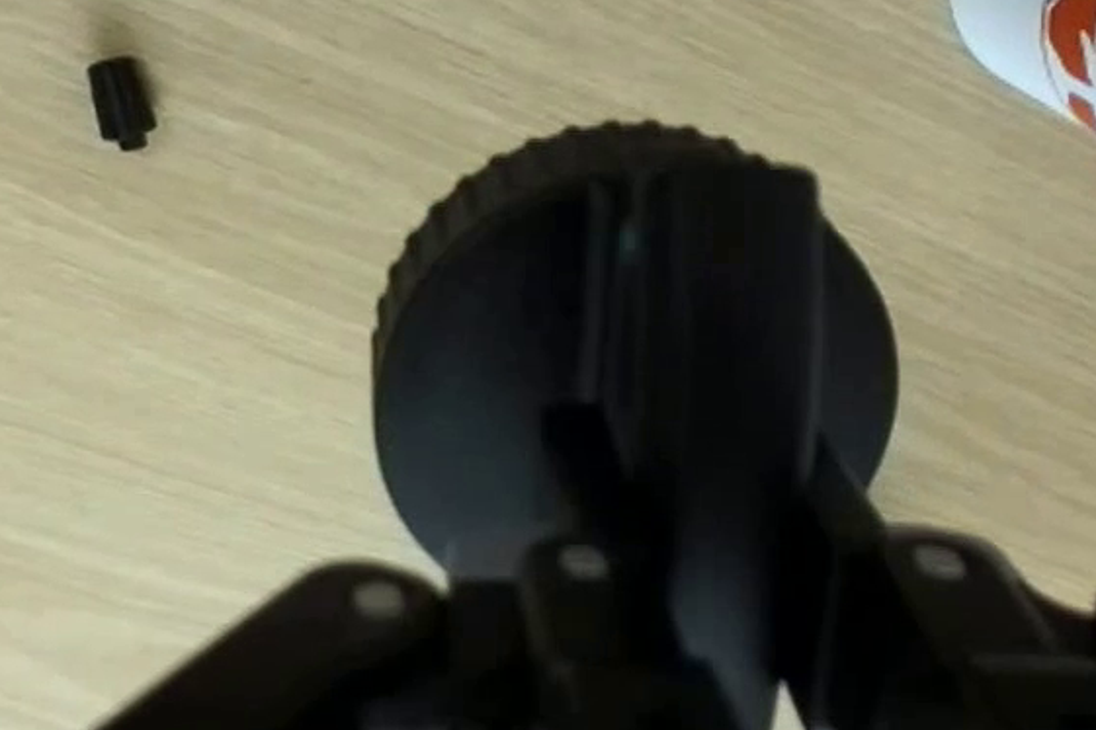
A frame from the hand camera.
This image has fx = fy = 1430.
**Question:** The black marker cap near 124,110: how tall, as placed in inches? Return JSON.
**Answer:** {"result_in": 0.6}

